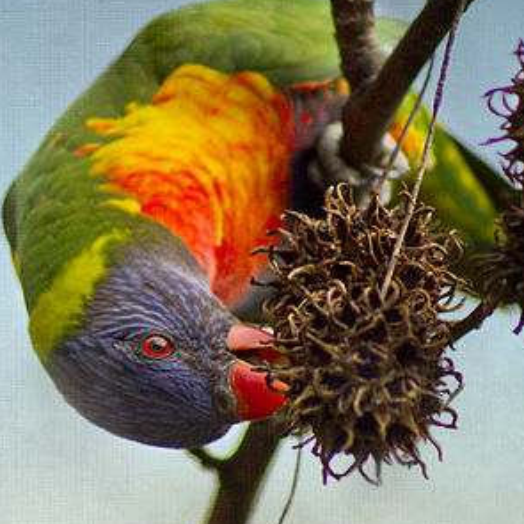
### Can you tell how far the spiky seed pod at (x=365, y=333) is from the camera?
I'd say 191 millimeters.

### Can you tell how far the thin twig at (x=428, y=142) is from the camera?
I'd say 204 millimeters.

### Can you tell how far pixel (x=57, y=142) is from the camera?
I'd say 303 millimeters.

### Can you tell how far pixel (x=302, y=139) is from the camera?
I'd say 304 millimeters.

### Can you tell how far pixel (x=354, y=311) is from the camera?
I'd say 192 millimeters.

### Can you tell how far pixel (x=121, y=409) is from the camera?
I'd say 264 millimeters.

